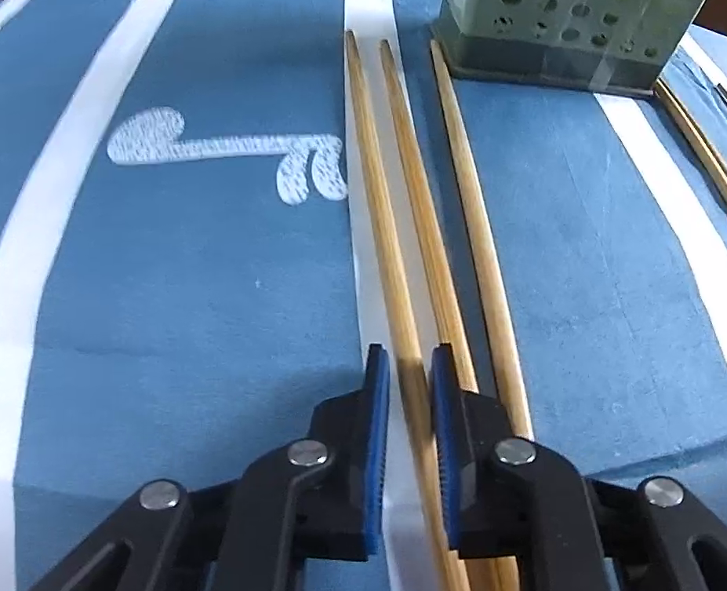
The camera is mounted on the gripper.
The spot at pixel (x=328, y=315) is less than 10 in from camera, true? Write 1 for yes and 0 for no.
1
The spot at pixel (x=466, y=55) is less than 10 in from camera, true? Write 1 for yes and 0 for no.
1
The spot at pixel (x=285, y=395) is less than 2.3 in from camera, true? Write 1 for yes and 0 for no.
0
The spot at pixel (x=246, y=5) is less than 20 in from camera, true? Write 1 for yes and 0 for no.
1
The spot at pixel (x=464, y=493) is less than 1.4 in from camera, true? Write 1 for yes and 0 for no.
0
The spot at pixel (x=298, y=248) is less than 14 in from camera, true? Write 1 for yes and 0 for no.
1
